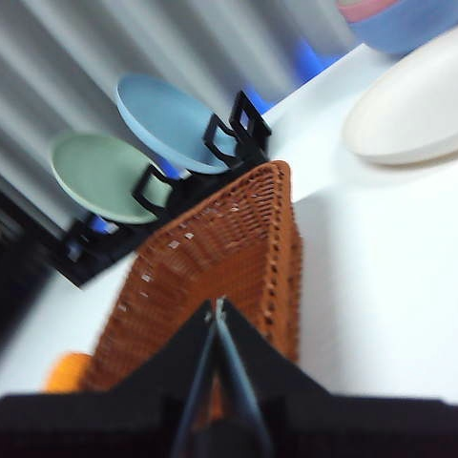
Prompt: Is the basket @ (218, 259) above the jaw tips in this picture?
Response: Yes

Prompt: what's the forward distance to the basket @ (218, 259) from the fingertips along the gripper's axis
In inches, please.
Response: 11.6 in

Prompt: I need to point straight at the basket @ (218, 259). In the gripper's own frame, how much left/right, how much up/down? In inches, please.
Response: Right: 0.1 in, down: 4.6 in

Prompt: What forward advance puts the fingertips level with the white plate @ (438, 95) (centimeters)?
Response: 31.3 cm

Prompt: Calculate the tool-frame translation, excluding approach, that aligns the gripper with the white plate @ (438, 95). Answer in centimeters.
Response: Right: 20.5 cm, up: 4.1 cm

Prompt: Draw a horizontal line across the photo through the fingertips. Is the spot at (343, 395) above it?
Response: No

